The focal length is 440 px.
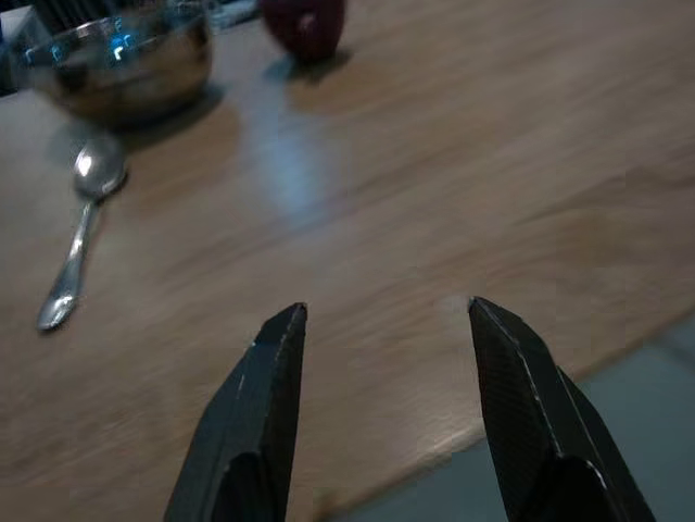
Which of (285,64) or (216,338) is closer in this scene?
(216,338)

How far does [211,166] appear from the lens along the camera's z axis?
33.3 centimetres

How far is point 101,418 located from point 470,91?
31.7 cm

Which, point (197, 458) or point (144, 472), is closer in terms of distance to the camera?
point (197, 458)

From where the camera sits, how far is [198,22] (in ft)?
1.26

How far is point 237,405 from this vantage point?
0.07 meters

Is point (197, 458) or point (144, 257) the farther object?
point (144, 257)

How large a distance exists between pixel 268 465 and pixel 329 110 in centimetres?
33.6

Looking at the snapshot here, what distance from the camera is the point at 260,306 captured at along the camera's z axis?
21.5cm

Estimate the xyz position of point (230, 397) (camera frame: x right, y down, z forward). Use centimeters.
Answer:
(-2.1, 2.3, 7.5)

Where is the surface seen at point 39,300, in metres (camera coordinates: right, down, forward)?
(-0.176, 0.023, 0.250)

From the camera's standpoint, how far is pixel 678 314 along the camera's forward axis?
0.563ft

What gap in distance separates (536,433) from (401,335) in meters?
0.12

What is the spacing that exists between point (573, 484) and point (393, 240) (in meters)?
0.17

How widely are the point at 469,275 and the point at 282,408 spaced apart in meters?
0.14

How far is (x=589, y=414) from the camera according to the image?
0.07 metres

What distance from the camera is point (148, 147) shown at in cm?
37.7

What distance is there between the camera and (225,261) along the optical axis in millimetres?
245

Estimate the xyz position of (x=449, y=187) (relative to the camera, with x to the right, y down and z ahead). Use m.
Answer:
(0.055, -0.041, 0.257)

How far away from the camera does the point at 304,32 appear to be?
41.4 centimetres

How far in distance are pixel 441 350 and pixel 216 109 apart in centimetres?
33.4

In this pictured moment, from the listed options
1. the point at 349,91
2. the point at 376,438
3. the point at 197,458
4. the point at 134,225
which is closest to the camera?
the point at 197,458

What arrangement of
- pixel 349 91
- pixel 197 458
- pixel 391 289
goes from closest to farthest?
pixel 197 458 < pixel 391 289 < pixel 349 91
